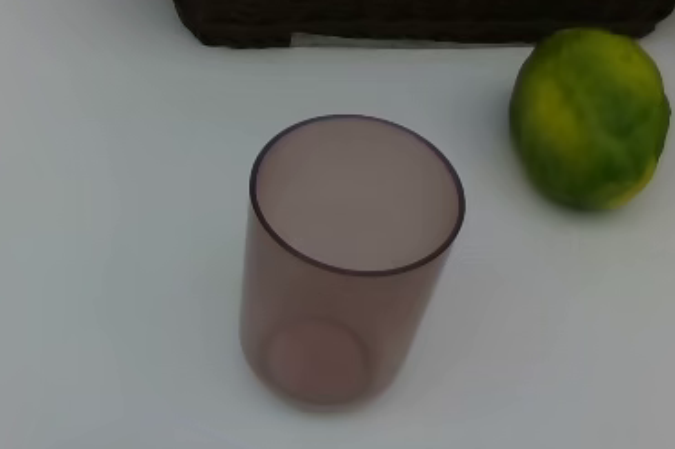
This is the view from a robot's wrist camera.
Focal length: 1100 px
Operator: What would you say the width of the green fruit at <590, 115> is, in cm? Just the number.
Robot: 6.3
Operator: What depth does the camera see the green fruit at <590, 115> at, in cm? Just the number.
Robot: 43.0
